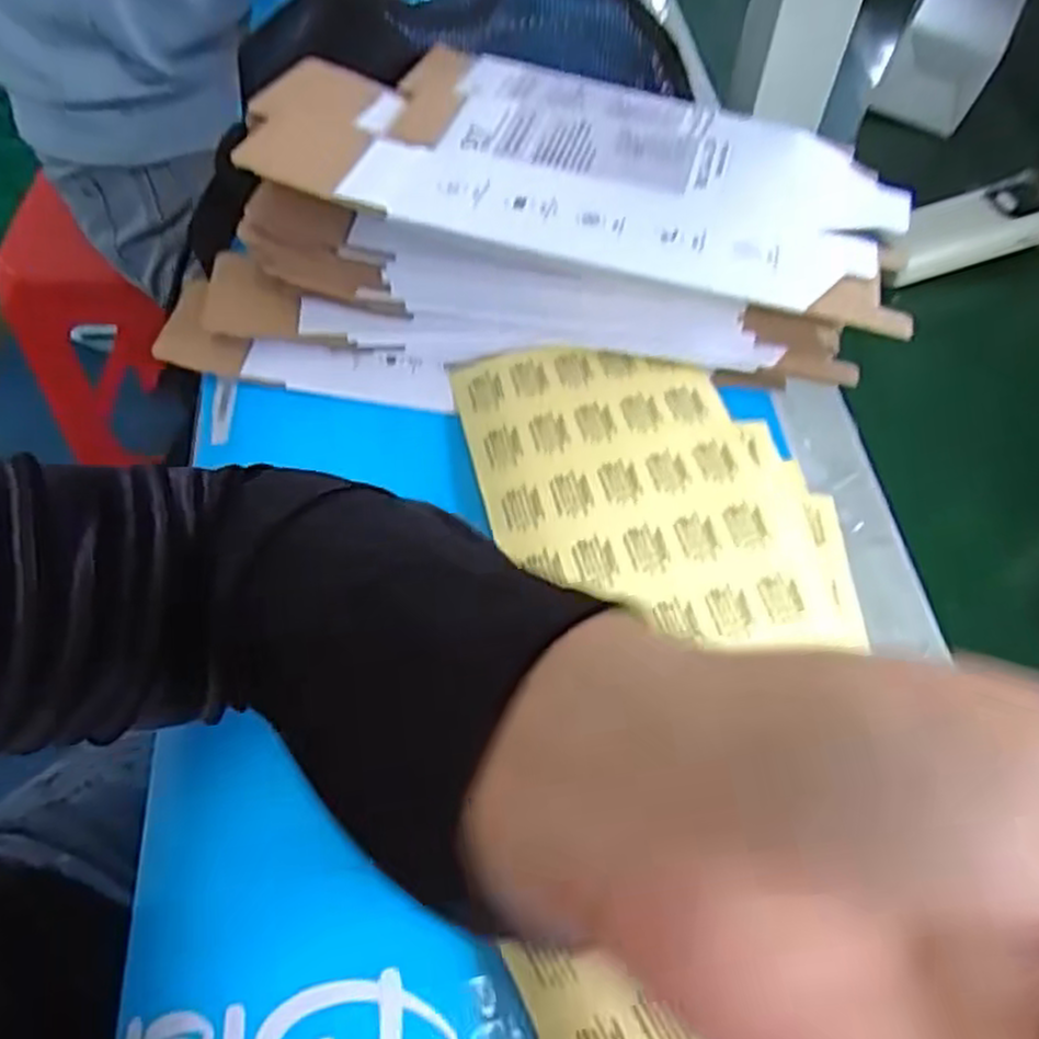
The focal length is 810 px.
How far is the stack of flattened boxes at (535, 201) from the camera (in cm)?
40.7
